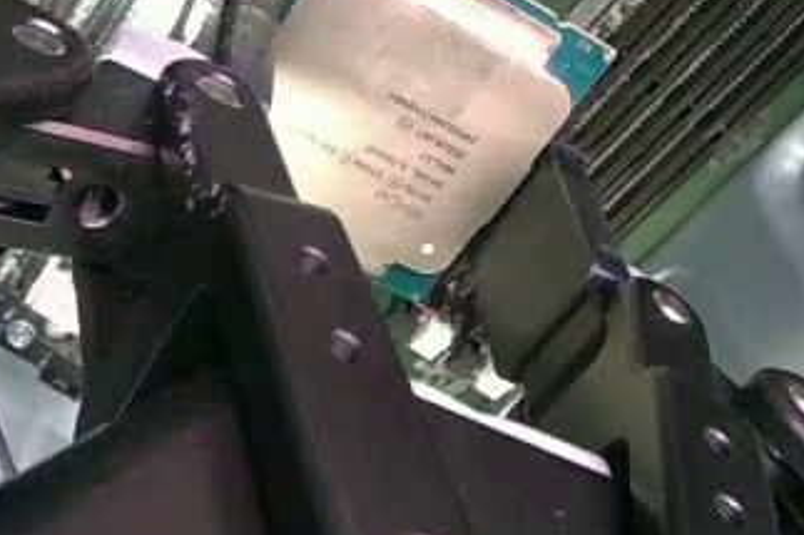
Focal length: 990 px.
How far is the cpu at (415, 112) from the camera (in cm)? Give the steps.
Physical span ≈ 4.2 cm
Opposite edges: (279, 28), (522, 178)
Span in the image = √((522 - 279)² + (178 - 28)²) = 286 px
Depth = focal length · physical span / span in the image = 990 · 4.2 / 286 = 14.5 cm
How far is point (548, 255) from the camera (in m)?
0.135
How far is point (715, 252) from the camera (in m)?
0.225
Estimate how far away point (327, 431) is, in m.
0.068
